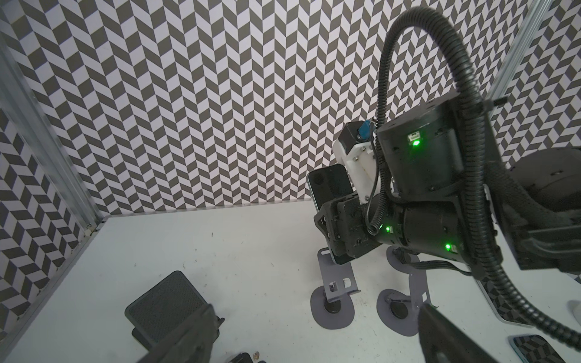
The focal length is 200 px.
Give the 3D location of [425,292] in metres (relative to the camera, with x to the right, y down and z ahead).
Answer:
(0.193, 0.153, 0.351)

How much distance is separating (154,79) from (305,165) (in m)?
0.398

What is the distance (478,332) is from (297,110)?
0.587 metres

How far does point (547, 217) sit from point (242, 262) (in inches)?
17.83

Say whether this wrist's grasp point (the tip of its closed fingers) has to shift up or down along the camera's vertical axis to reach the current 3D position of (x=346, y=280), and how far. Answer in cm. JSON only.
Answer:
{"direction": "down", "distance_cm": 8.6}

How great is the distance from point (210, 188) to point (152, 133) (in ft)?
0.582

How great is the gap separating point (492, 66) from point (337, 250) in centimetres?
78.2

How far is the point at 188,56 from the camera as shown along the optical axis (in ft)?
1.360

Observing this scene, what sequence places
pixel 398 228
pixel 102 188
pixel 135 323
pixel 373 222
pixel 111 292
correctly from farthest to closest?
pixel 102 188 > pixel 111 292 > pixel 135 323 > pixel 373 222 > pixel 398 228

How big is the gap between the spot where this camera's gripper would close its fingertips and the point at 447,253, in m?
0.119

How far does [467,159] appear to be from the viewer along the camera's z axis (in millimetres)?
124

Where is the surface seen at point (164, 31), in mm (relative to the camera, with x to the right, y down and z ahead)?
(-280, -293, 386)

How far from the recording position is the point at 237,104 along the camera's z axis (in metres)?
0.488

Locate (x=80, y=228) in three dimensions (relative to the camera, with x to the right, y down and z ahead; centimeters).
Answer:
(-52.6, 6.7, 46.3)

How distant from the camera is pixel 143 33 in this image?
1.245ft

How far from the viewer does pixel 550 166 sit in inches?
5.16

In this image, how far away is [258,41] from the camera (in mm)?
433

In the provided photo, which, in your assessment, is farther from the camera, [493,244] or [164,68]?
[164,68]

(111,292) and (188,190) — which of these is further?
(188,190)

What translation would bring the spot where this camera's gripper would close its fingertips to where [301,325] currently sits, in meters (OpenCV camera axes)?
(-0.018, 0.159, 0.263)

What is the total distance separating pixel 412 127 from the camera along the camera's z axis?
132mm

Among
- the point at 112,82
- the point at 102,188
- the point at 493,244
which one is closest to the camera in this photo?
the point at 493,244

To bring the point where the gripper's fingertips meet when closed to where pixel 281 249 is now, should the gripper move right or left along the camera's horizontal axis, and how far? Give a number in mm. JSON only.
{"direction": "left", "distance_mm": 71}

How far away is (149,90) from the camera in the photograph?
42.7cm

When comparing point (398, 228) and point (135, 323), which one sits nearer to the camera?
point (398, 228)

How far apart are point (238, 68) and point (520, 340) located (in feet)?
2.452

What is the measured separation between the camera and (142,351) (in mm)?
303
